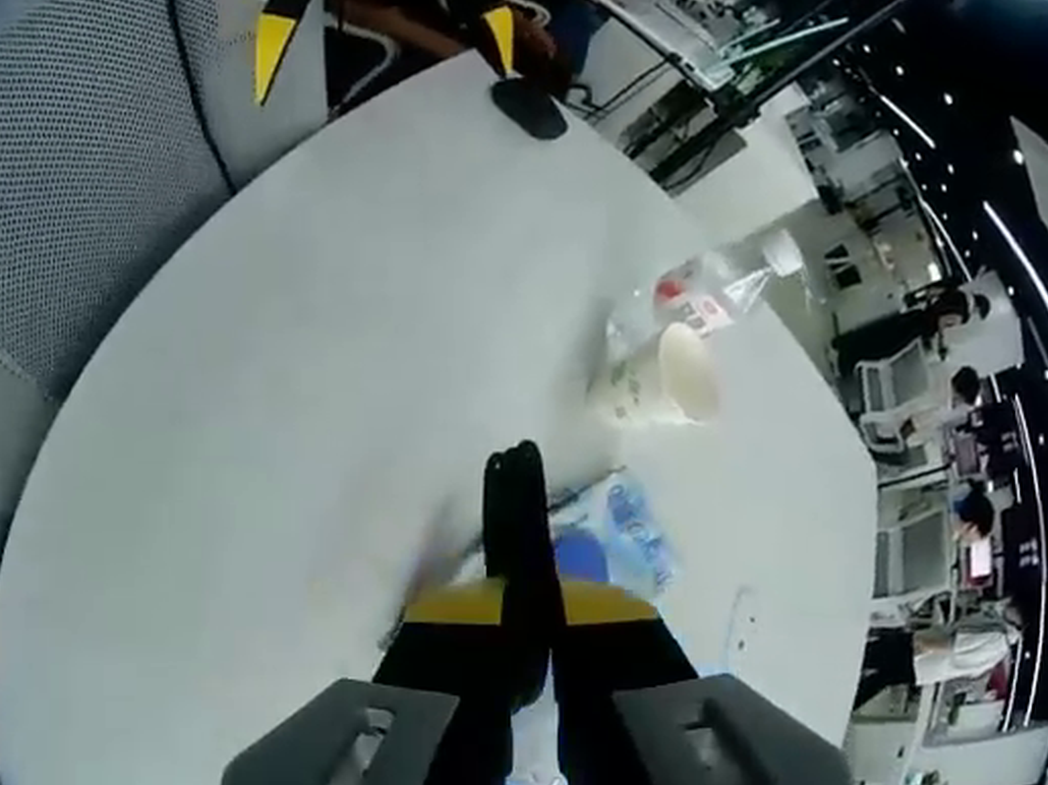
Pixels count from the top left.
<question>Can you estimate how long the paper cup at pixel x=664, y=383 is? (Unit: centimeters) Round it. Reply in plain English.</question>
<answer>It's 9 cm long.</answer>
<question>Let's figure out how wide the paper cup at pixel x=664, y=383 is. (Unit: centimeters) Round it. Reply in plain English.</question>
<answer>The paper cup at pixel x=664, y=383: about 6 cm.</answer>
<question>Tell me how far into the scene the paper cup at pixel x=664, y=383 sits, measured from the camera. (Unit: centimeters) Round it. Reply in plain English.</question>
<answer>Roughly 27 cm from the viewpoint.</answer>
